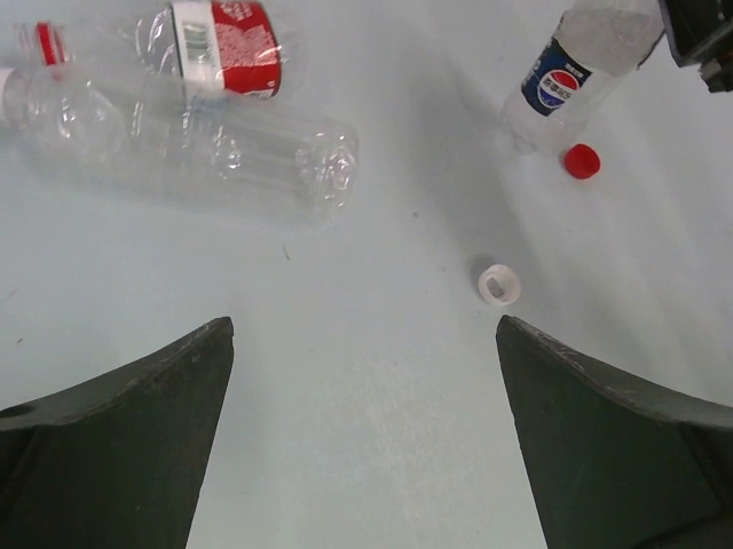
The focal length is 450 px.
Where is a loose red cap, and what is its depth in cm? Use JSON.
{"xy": [581, 161], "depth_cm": 40.5}
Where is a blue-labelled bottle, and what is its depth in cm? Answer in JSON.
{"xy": [568, 80], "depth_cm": 29.3}
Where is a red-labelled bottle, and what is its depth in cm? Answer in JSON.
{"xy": [223, 47], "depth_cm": 28.4}
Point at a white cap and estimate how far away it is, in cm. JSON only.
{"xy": [497, 283], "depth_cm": 34.3}
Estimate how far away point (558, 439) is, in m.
0.104
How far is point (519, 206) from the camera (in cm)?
37.7
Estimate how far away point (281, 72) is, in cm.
30.6
